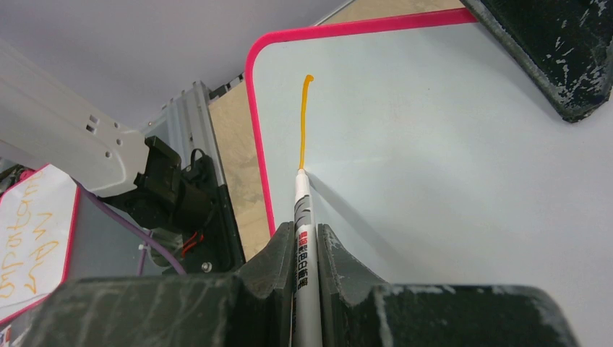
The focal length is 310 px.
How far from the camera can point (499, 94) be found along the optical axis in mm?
120

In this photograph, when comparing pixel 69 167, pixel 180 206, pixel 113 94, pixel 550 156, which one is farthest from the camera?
pixel 113 94

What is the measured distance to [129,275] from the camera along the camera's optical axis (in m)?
0.47

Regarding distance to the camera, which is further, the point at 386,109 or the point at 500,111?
the point at 386,109

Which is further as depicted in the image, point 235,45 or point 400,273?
point 235,45

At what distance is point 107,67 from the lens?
21.05 inches

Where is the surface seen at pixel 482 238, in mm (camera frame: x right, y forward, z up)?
(77, 140, -27)

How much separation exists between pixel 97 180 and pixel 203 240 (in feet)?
0.54

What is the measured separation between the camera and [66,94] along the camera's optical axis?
0.850 ft

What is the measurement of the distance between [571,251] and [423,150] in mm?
71

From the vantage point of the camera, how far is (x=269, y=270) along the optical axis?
86 mm

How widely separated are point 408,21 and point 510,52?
4.0cm

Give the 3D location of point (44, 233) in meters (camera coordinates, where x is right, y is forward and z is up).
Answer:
(-0.531, 0.614, -0.111)

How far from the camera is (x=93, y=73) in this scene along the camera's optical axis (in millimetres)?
535

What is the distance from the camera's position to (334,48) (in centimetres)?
14.5

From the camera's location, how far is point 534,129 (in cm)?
11.8
